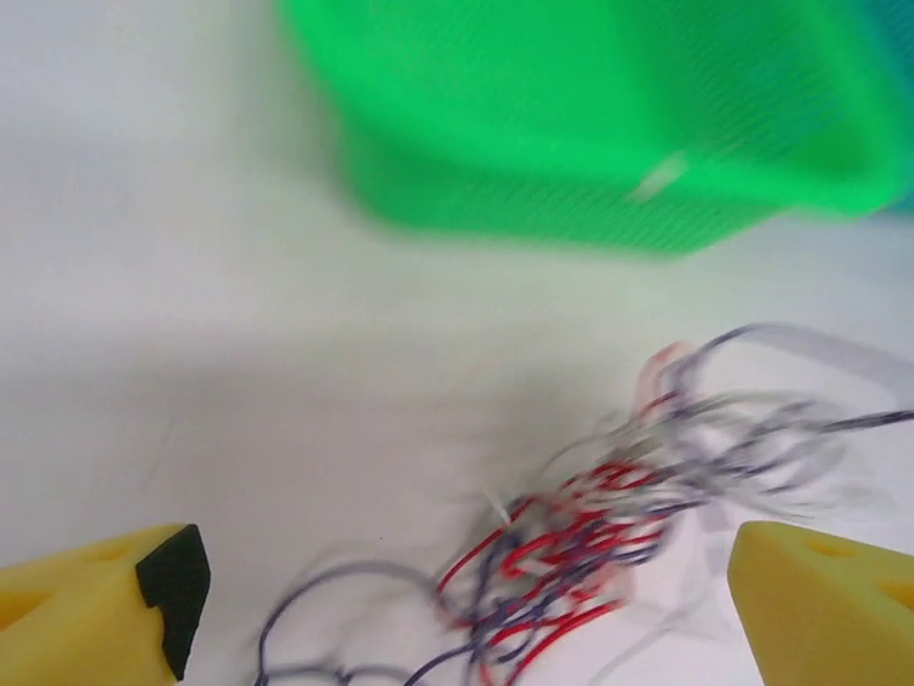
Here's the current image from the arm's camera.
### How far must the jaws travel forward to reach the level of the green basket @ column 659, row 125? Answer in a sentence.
The axial distance from the jaws to the green basket @ column 659, row 125 is 29 centimeters.

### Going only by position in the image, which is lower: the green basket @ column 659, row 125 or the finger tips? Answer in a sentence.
The finger tips are lower in the image.

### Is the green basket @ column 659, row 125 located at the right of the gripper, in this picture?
Yes

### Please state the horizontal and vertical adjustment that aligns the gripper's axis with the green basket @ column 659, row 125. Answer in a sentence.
The gripper should go 12 centimeters to the right and 4 centimeters up.

